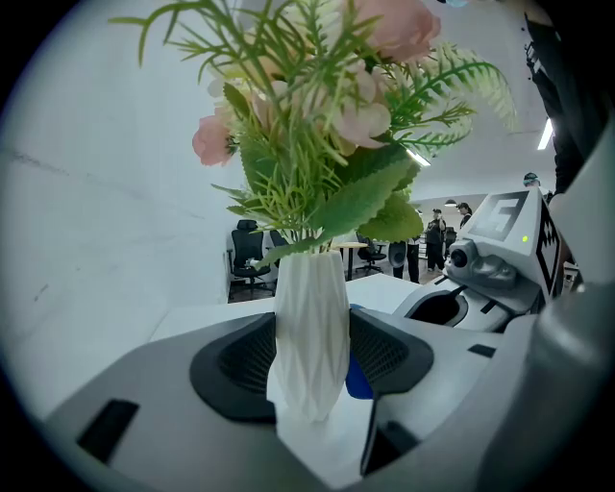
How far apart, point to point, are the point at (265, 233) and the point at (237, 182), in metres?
I'd say 0.97 m.
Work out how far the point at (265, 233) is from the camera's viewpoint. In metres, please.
It's roughly 2.41 m from the lens.
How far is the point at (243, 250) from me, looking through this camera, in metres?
Around 2.10 m.
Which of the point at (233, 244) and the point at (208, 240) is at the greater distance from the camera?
It's the point at (233, 244).
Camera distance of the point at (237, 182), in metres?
2.06 m, roughly.
